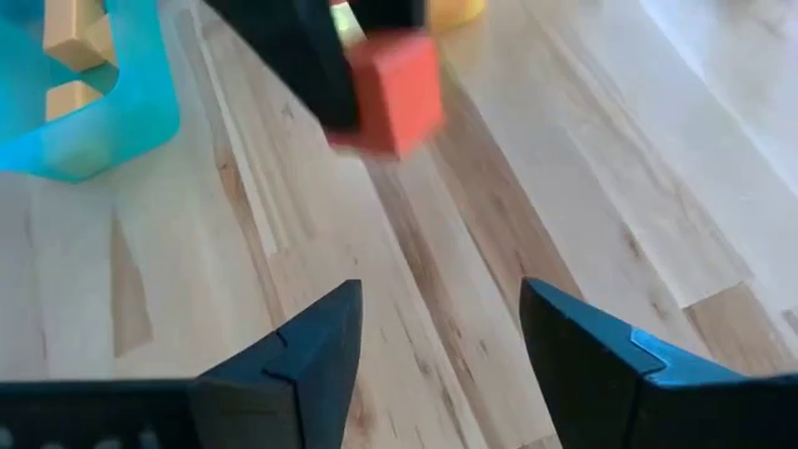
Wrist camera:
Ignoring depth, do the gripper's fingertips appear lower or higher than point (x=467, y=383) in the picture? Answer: higher
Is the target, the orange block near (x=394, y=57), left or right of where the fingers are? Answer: left
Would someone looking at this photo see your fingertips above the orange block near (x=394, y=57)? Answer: no
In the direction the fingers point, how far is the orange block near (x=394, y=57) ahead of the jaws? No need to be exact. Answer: 0.05 m
